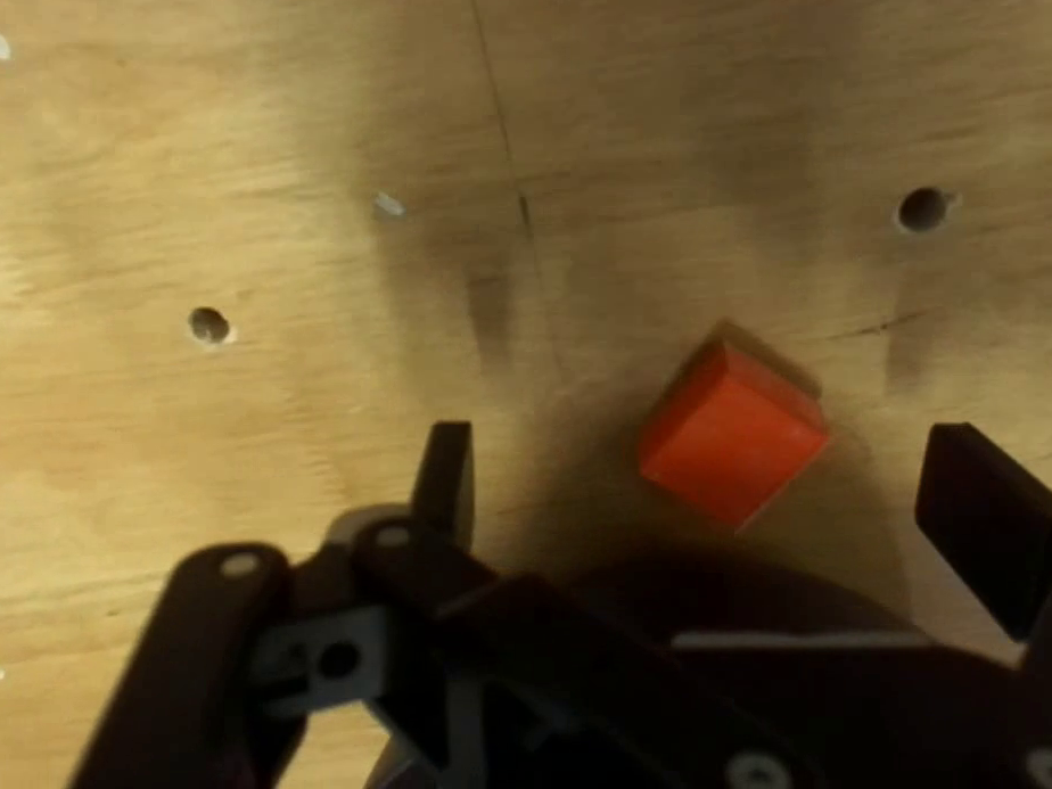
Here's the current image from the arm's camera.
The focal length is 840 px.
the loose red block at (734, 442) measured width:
0.035 m
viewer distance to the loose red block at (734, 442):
0.181 m
